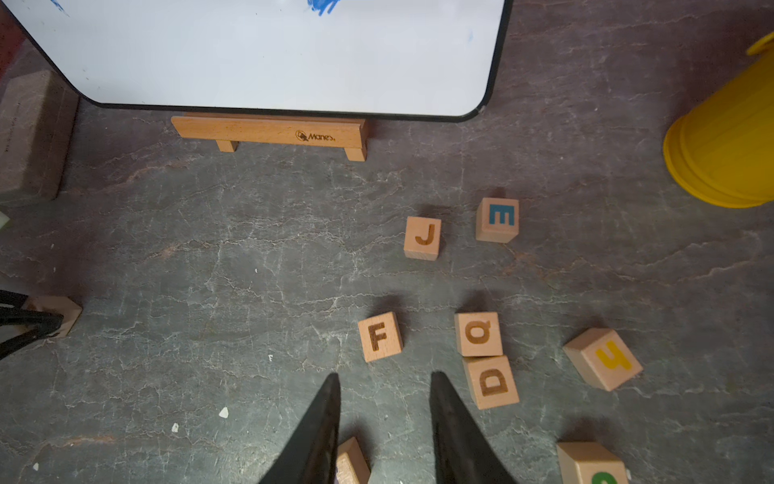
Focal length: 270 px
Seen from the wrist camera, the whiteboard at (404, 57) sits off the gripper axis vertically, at 109 millimeters up.
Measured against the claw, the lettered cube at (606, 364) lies right.
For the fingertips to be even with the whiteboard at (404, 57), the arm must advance 176 millimeters.
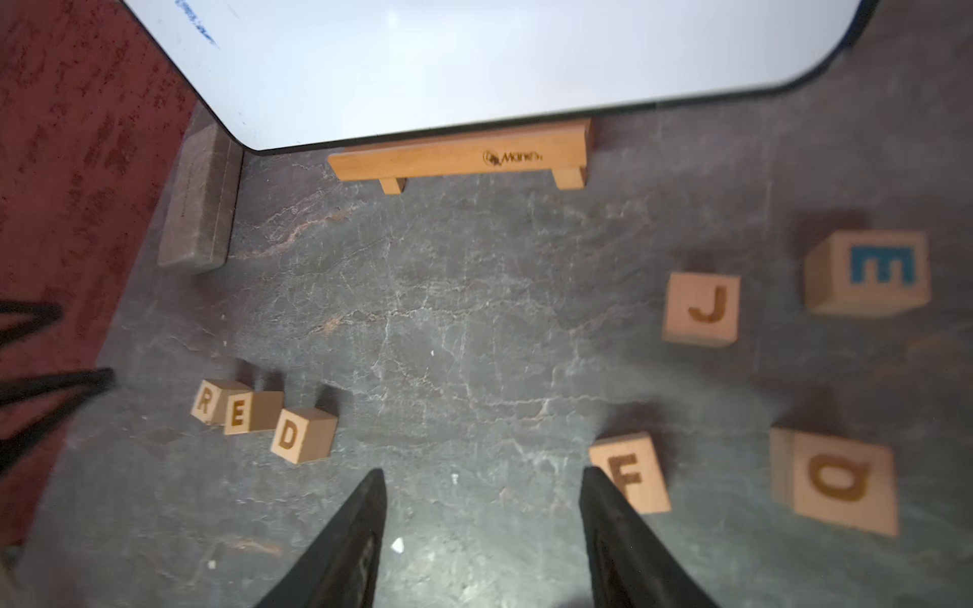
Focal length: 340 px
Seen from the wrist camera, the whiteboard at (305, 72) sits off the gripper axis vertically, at 112 millimeters up.
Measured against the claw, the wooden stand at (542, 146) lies right.
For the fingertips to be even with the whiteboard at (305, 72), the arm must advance 207 millimeters.
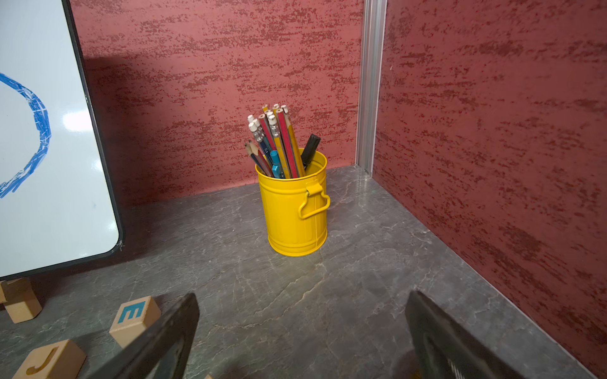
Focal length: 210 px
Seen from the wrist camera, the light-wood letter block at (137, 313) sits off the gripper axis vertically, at 112 millimeters down.
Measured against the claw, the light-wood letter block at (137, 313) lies left.
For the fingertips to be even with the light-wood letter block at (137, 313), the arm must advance 71 millimeters.
